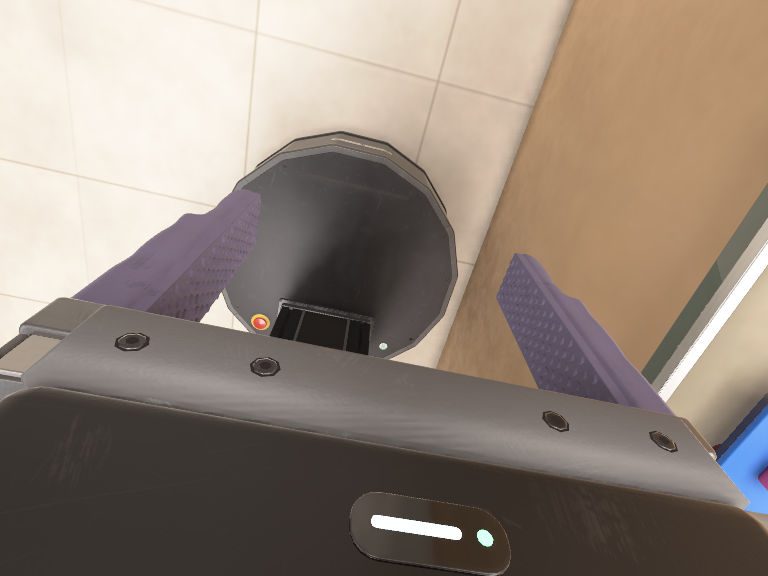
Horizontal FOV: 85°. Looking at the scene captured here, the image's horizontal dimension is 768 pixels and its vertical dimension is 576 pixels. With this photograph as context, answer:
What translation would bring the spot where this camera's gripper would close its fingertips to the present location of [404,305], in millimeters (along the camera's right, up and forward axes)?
(51, -61, 868)

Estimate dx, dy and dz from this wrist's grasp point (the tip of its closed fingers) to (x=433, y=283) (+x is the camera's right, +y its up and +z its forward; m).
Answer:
(0.120, -0.006, 0.839)

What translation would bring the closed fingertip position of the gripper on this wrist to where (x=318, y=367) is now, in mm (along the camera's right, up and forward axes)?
(-12, -31, -114)

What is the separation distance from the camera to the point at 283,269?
1.008 metres

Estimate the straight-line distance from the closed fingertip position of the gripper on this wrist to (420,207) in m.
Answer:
0.771

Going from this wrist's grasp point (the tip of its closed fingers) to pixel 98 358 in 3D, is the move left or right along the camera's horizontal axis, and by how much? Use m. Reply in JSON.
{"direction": "left", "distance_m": 0.042}

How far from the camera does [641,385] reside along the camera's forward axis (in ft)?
0.363

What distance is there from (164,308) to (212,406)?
5.0 cm

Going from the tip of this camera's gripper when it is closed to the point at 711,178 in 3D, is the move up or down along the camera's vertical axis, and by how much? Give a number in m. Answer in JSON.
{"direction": "up", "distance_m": 0.107}

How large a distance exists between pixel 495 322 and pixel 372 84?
2.167 feet

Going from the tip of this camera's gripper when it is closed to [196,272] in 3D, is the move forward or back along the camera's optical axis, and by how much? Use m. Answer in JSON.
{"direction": "back", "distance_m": 0.068}

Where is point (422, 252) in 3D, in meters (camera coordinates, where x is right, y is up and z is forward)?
(0.090, 0.083, 0.985)

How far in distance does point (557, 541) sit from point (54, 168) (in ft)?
4.833

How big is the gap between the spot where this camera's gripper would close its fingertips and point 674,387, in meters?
0.375

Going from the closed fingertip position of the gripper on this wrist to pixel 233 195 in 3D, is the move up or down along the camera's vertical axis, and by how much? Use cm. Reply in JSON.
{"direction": "up", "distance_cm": 1.9}

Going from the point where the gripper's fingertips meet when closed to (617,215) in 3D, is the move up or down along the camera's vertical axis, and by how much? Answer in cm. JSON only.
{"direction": "up", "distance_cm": 9.2}

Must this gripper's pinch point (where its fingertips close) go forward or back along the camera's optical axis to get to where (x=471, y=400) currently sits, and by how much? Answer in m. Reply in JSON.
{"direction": "back", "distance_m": 0.112}

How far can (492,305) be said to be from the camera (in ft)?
3.469

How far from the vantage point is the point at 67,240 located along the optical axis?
49.02 inches

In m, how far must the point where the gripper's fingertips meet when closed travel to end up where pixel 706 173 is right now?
0.491
